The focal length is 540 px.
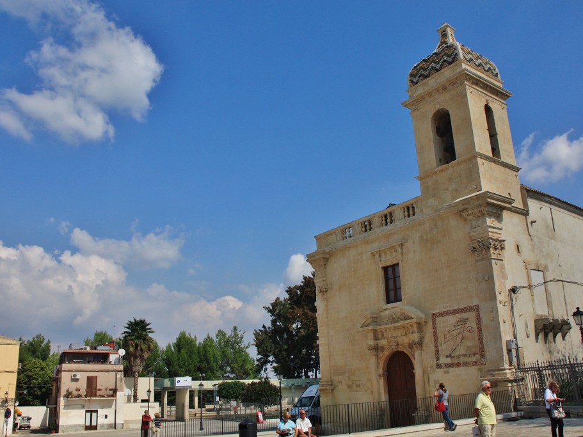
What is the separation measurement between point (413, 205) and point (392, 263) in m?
2.42

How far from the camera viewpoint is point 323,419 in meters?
22.1

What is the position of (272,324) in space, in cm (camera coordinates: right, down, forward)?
(-189, 1046, 5269)

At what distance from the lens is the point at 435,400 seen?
58.4 feet

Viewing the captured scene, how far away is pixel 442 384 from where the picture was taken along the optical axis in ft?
49.9

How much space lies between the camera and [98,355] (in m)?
43.9

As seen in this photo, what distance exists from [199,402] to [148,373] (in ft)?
58.6

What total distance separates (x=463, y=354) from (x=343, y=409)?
5970mm

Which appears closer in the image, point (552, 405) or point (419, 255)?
point (552, 405)

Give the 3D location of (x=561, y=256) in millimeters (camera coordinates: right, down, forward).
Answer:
(10220, 1454, 20256)

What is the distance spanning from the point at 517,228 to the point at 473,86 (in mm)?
5471

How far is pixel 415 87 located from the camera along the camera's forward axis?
2136 centimetres

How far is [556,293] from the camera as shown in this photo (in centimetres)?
1922

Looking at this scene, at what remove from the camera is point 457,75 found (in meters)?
19.6

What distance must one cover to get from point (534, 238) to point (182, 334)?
57.0 metres

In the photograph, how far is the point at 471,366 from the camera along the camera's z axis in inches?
676

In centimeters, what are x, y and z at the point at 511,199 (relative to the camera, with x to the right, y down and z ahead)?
(746, -65, 1819)

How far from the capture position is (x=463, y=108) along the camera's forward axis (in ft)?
63.7

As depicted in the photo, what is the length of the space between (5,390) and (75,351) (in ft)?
17.8

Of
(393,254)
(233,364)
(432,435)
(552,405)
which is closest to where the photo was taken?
(552,405)

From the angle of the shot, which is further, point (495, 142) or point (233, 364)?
point (233, 364)

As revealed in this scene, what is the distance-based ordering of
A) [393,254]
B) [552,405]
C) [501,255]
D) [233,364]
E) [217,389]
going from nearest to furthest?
[552,405] < [501,255] < [393,254] < [217,389] < [233,364]

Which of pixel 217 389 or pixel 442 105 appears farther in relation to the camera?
pixel 217 389
